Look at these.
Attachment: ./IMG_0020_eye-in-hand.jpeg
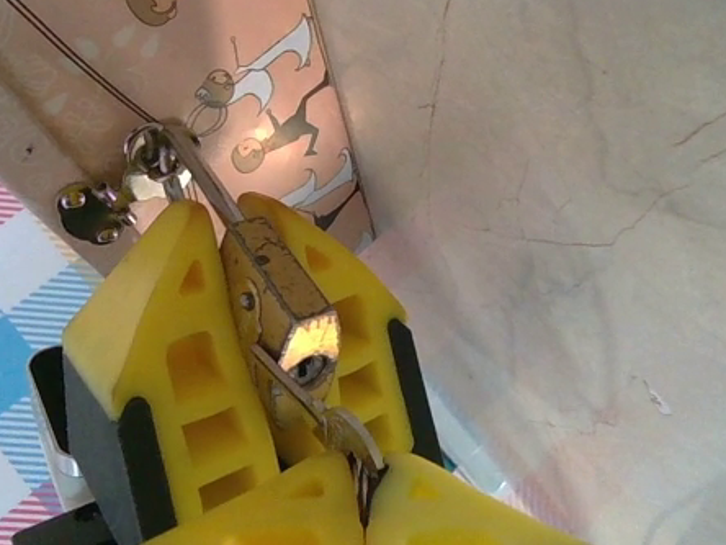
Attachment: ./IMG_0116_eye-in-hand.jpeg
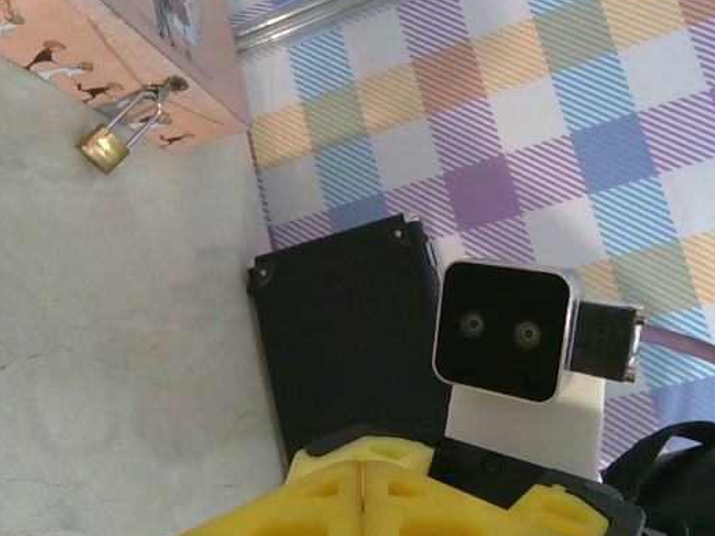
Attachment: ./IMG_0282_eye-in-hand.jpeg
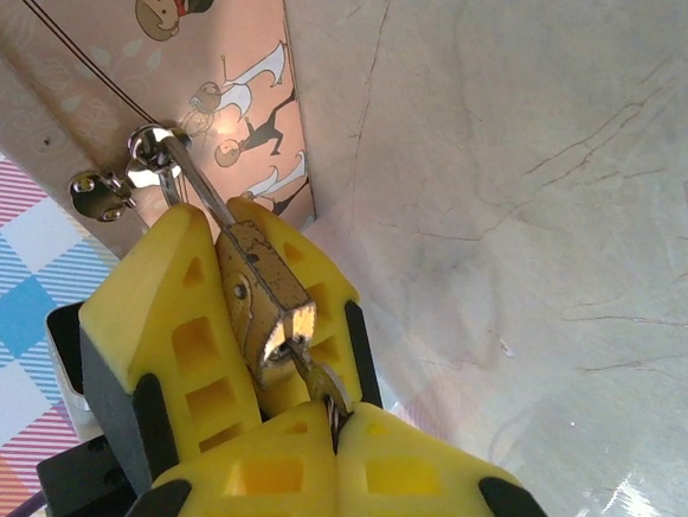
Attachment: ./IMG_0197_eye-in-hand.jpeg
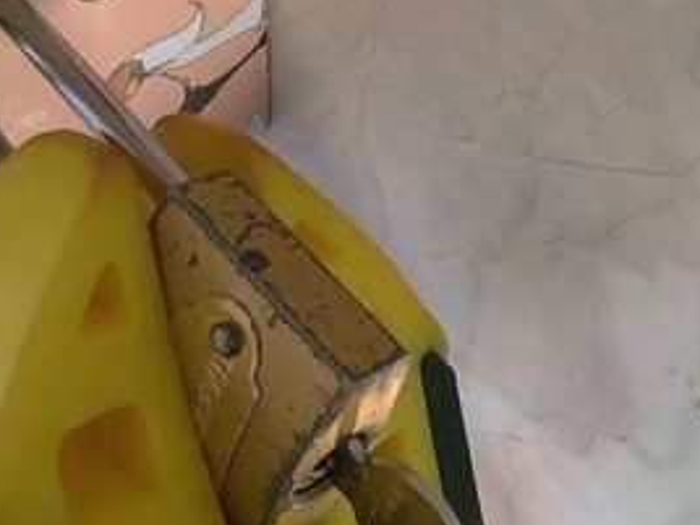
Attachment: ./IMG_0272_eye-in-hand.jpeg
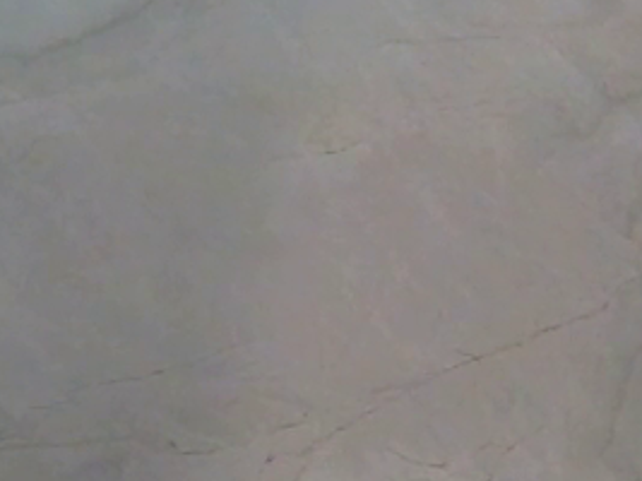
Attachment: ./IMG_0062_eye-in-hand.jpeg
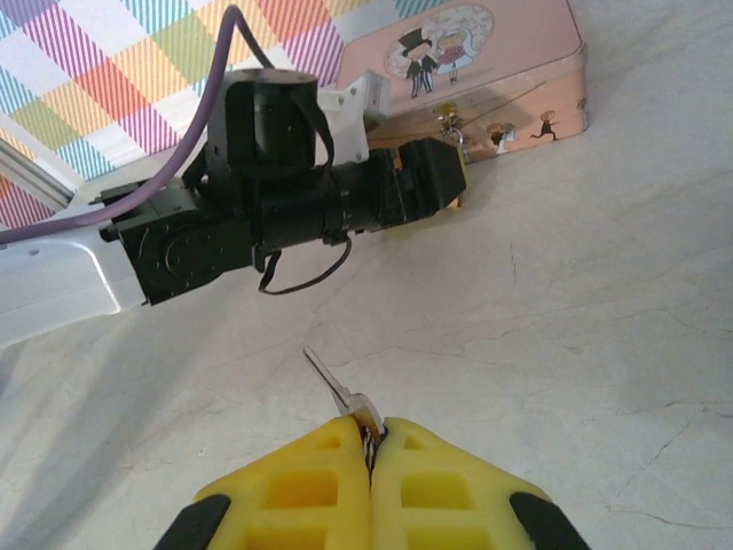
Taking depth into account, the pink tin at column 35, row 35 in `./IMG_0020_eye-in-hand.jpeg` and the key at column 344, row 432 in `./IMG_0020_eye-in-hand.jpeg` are ten centimetres apart.
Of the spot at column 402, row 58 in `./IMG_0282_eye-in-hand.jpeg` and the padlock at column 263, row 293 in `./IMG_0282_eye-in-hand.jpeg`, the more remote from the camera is the spot at column 402, row 58 in `./IMG_0282_eye-in-hand.jpeg`.
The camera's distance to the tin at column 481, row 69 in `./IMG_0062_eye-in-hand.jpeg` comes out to forty centimetres.
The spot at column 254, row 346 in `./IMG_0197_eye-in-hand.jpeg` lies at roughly nine centimetres from the camera.
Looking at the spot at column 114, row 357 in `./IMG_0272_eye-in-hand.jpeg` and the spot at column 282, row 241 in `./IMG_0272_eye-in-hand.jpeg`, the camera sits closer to the spot at column 114, row 357 in `./IMG_0272_eye-in-hand.jpeg`.
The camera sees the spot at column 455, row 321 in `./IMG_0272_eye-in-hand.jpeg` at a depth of twenty-eight centimetres.
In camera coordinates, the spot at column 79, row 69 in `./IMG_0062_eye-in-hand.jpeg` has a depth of seventy-two centimetres.
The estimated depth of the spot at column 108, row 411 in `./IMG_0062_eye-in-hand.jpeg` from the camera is fifty centimetres.
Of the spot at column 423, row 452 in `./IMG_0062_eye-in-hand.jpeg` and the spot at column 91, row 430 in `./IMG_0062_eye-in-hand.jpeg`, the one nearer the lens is the spot at column 423, row 452 in `./IMG_0062_eye-in-hand.jpeg`.
